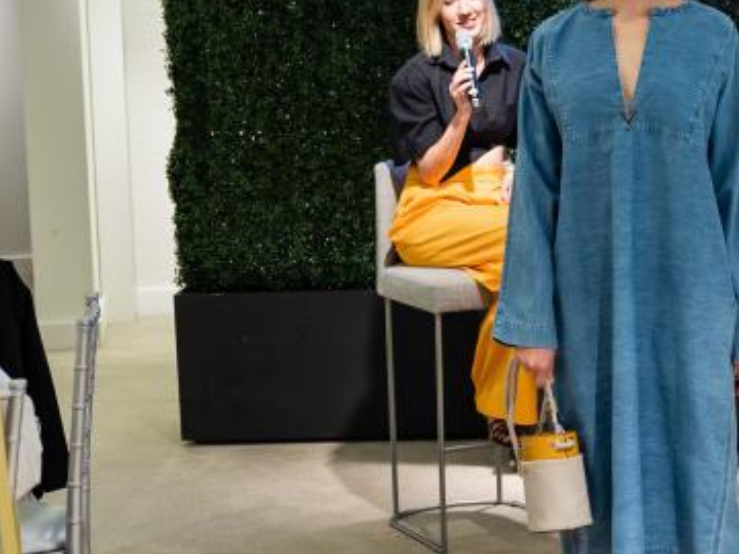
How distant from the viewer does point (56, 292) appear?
8839 millimetres

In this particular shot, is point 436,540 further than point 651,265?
Yes

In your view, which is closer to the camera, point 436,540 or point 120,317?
point 436,540

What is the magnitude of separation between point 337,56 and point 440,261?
1315 mm

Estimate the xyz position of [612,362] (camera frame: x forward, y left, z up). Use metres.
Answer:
(3.54, -0.46, -0.16)

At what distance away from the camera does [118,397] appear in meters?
7.82

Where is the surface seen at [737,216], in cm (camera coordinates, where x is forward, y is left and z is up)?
(353, -70, 12)

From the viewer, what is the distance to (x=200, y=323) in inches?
268

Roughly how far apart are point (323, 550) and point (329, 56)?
2034 millimetres

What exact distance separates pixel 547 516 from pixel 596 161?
67 cm

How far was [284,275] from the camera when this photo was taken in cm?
683

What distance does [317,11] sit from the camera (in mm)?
6685

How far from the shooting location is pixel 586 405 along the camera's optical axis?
3606 mm

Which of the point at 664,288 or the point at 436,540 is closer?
the point at 664,288

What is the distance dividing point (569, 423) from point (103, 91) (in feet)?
20.4

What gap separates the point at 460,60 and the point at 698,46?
8.28 feet

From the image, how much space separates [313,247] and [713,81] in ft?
11.2

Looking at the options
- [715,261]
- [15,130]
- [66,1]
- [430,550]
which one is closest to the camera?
[715,261]

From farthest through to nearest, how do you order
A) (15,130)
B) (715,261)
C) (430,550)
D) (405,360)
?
(15,130) → (405,360) → (430,550) → (715,261)

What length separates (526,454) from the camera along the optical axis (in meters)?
3.54

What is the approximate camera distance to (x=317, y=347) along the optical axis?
6795 millimetres

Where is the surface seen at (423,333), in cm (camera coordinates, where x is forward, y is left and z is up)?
(672, -19, -20)

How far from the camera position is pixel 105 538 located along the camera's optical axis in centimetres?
561
